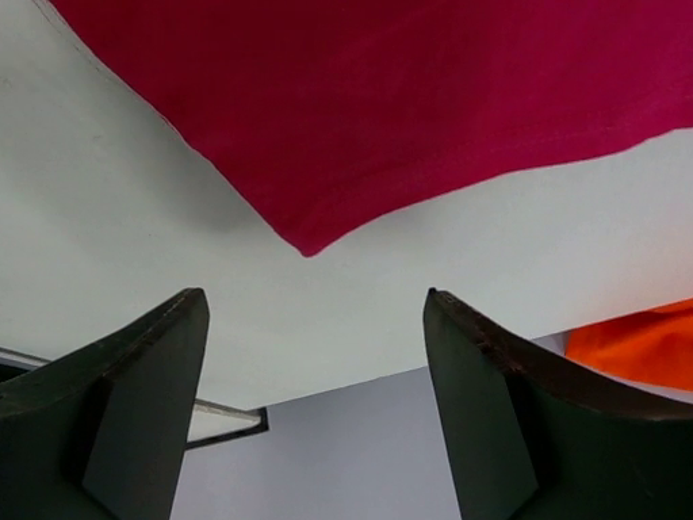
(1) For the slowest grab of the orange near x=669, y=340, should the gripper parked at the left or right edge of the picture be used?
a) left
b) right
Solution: a
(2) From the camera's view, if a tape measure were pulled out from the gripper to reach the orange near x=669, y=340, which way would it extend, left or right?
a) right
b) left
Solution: a
